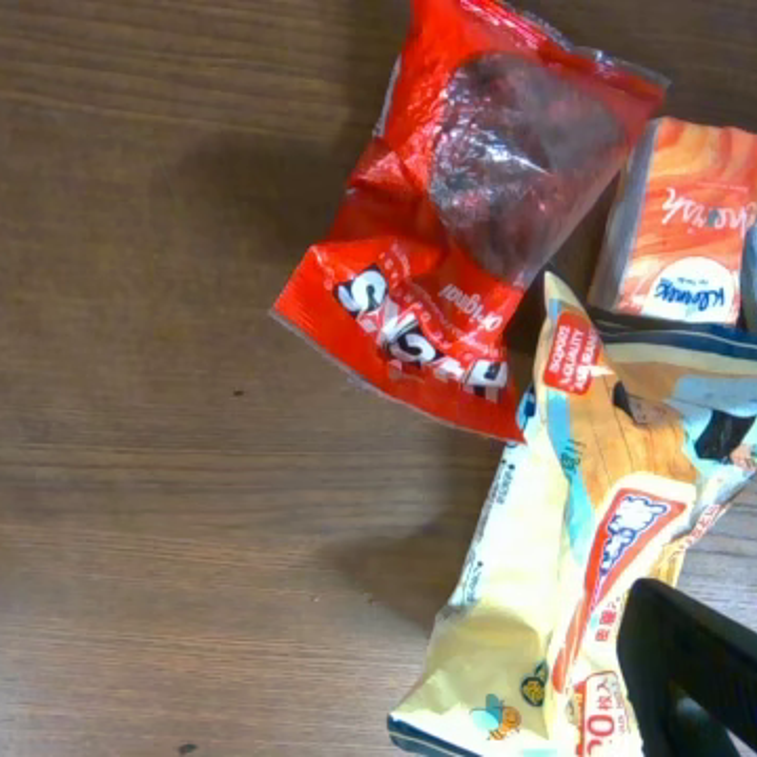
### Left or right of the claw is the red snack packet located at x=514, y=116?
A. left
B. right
B

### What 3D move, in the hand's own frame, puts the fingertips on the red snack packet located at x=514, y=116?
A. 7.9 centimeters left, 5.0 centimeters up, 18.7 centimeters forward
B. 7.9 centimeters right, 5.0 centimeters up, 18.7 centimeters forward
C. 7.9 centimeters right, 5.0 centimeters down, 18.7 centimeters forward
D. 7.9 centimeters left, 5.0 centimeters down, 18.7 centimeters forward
B

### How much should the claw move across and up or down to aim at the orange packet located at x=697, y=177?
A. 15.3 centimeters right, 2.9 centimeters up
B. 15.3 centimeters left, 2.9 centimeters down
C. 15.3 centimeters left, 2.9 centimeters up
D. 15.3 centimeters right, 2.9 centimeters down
A

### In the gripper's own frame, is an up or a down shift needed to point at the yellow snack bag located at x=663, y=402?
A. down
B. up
A

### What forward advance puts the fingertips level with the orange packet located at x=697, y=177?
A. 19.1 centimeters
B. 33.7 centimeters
A

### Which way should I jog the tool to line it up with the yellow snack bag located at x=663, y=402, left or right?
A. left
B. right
B

